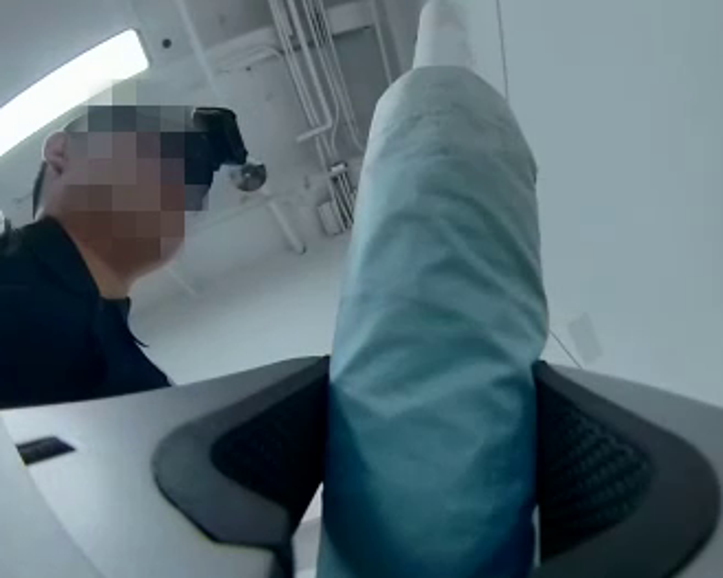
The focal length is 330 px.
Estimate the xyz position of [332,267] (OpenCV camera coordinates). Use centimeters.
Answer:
(-17.9, -13.4, 212.1)

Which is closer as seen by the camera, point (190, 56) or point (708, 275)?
point (708, 275)

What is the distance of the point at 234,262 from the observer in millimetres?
2381

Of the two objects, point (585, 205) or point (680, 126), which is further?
point (585, 205)

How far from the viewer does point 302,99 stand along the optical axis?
1720mm

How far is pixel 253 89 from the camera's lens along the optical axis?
176.3 centimetres

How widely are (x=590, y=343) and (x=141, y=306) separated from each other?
284.0cm

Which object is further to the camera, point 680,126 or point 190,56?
point 190,56

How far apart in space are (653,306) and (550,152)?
612 mm

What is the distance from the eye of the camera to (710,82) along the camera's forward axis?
32.1 centimetres

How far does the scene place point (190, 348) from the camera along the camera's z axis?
2076mm

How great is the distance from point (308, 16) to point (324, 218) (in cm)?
125.0

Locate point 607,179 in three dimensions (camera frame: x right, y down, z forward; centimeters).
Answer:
(69.2, -28.5, 73.6)

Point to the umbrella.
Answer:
[440,258]

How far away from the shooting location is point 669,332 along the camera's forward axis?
2.498 ft

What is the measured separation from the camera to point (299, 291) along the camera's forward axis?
2082mm

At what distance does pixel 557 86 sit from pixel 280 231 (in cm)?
192.0

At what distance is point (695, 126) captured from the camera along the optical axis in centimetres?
40.6
